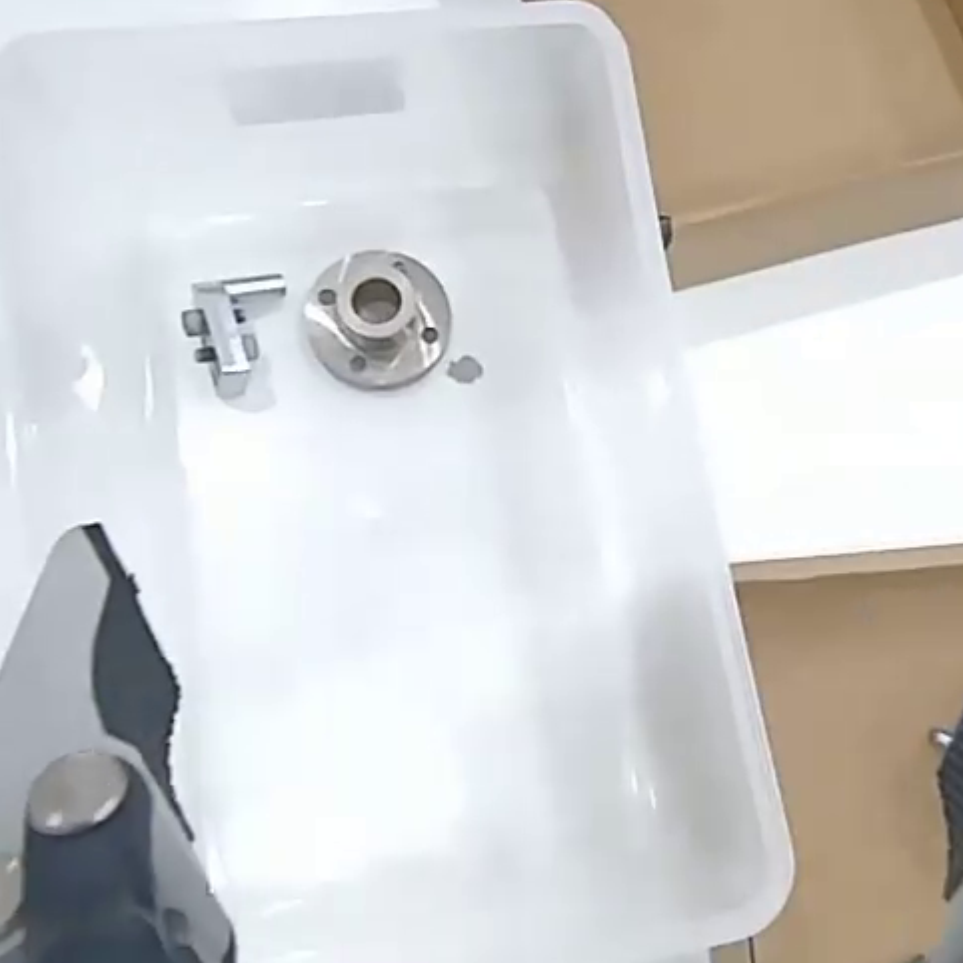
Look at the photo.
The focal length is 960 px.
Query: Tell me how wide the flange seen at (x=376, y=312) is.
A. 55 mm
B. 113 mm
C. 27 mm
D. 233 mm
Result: A. 55 mm
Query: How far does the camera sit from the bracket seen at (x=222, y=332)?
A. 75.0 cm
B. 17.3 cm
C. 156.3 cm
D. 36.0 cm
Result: D. 36.0 cm
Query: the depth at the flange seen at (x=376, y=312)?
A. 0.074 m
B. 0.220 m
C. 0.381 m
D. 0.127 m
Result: C. 0.381 m
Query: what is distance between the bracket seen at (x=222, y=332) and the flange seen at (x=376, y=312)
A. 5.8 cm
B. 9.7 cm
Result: A. 5.8 cm
